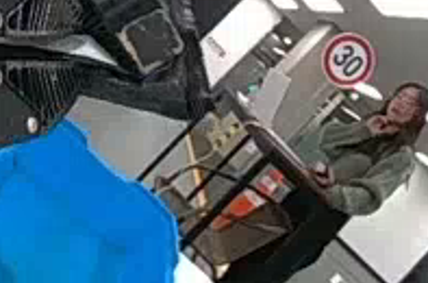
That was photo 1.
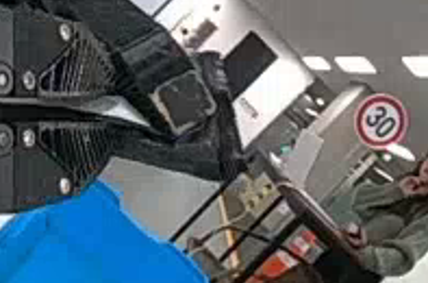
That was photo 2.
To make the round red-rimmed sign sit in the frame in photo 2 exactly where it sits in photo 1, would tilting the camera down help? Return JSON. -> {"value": "yes"}
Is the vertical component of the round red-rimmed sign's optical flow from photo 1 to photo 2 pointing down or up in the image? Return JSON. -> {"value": "down"}
